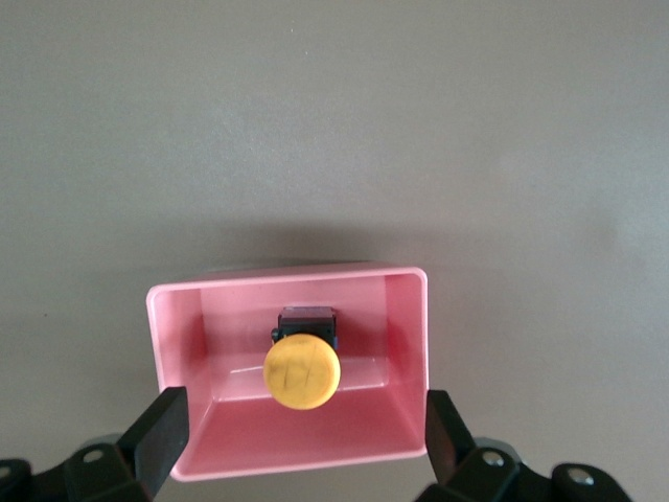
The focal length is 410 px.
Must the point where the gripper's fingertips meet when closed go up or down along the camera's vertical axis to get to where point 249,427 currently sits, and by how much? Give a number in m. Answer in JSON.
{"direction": "down", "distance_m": 0.053}

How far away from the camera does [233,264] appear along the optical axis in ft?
0.899

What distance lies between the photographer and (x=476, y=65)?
10.71 inches

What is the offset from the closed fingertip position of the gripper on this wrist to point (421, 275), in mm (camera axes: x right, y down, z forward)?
(56, -47, 53)

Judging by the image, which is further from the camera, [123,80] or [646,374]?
[646,374]

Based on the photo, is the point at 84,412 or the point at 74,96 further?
the point at 84,412

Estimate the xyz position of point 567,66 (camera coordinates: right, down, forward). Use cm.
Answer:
(16.0, -12.9, 27.8)

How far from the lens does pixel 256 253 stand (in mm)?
274

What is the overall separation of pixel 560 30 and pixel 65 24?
1.055 ft

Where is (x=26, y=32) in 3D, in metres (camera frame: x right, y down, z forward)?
(-0.189, -0.134, 0.245)

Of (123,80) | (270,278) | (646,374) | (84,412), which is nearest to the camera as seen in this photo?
(270,278)

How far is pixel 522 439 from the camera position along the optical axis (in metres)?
0.311

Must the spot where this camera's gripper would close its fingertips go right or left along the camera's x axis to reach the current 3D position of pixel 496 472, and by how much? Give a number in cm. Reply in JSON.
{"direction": "right", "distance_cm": 5.0}

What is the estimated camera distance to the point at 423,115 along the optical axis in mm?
273

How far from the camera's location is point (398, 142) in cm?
27.4

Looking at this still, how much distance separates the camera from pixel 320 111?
26.7 cm

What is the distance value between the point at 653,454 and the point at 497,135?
11.26 inches

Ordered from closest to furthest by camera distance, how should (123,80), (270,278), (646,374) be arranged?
(270,278) → (123,80) → (646,374)

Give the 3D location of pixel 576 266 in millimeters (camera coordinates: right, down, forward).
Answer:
(177, 10, 297)

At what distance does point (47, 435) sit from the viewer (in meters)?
0.277

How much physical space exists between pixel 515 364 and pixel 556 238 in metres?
0.098

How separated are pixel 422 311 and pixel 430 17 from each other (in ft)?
0.636

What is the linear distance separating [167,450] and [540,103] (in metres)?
0.299

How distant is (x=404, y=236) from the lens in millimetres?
282

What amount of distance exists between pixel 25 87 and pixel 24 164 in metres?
0.047

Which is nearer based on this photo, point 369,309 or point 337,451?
point 337,451

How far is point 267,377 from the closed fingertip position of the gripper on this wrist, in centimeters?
4.6
